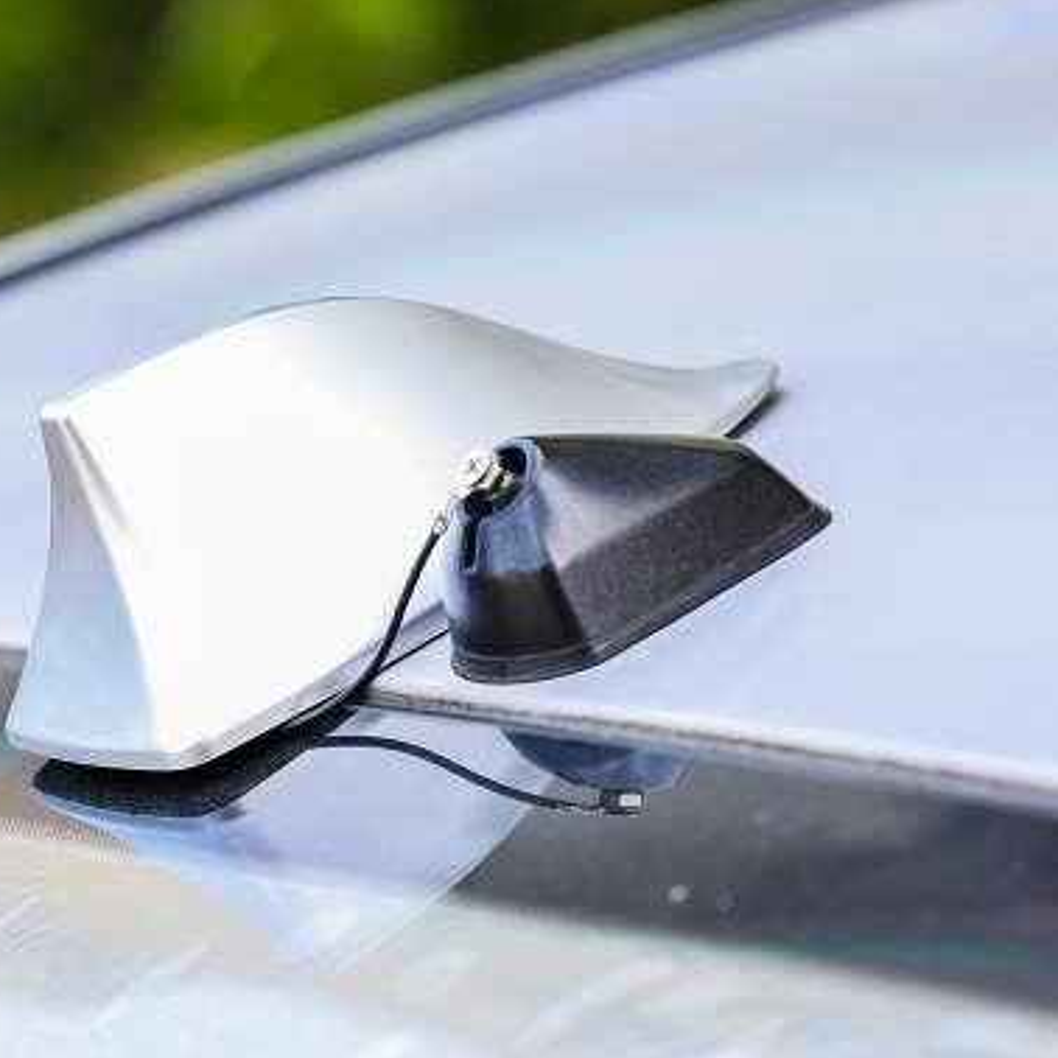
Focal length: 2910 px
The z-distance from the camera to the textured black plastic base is 47.1 cm.
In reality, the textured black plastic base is 3.5 cm wide.
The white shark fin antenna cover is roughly 6.0 cm across.
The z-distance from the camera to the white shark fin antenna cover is 49.2 cm.
